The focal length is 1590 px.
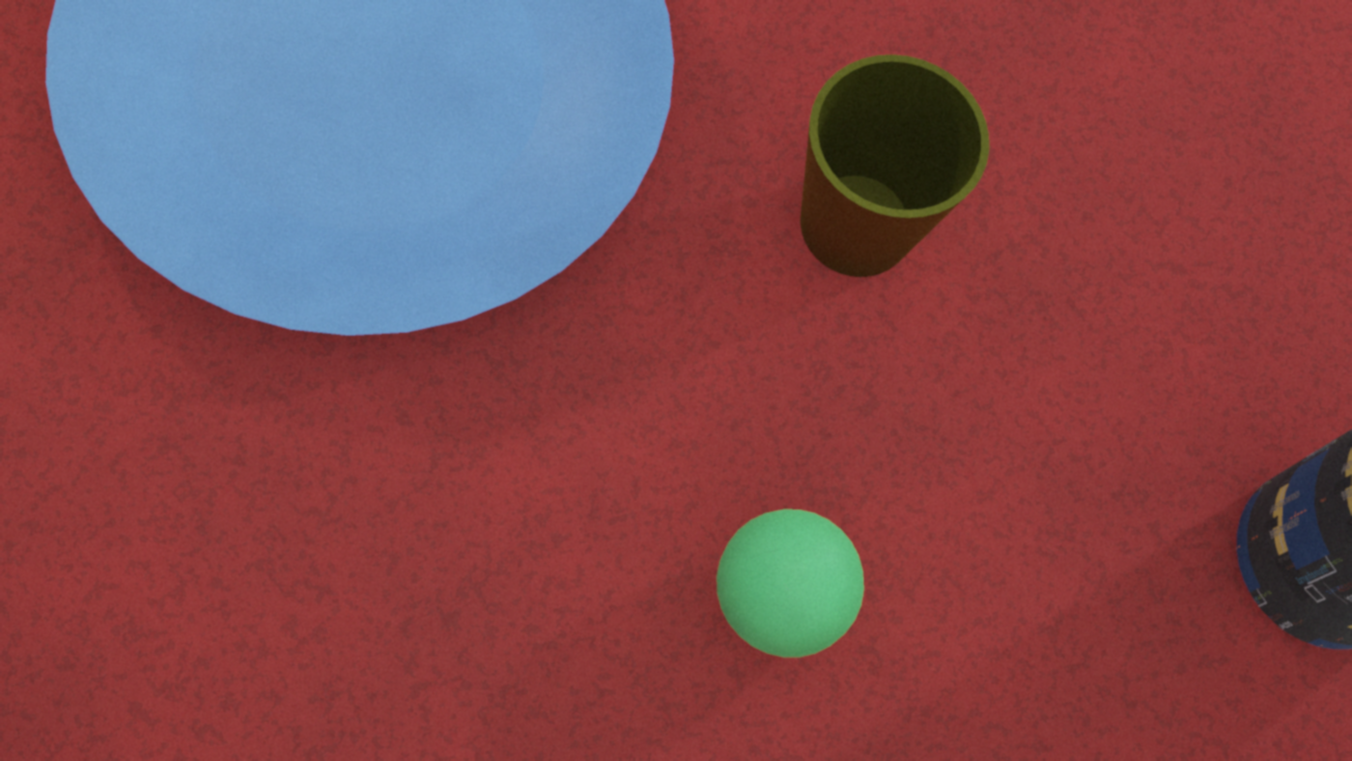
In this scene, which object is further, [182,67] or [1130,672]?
[182,67]

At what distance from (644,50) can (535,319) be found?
0.396 ft

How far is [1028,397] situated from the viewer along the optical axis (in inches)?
25.06

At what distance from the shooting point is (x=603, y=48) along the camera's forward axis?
65.6 centimetres

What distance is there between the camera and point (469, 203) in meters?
0.636

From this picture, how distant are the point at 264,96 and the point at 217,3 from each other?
0.048 metres

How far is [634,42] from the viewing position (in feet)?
2.137

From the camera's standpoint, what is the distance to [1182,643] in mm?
608

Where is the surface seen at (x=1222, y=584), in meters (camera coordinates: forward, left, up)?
(0.618, -0.213, -0.080)

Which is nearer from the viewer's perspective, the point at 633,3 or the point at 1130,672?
the point at 1130,672

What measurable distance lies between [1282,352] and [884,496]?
183 millimetres

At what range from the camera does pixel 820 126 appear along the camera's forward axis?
1.961 feet

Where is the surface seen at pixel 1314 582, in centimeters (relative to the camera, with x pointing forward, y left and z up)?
(56.8, -22.9, -7.2)

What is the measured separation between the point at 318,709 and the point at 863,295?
26.6 cm

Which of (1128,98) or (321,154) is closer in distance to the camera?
(321,154)

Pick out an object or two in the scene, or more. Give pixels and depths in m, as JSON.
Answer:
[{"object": "ball", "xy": [790, 582], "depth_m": 0.547}]

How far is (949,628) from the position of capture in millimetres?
601

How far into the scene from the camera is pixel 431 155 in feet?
2.106
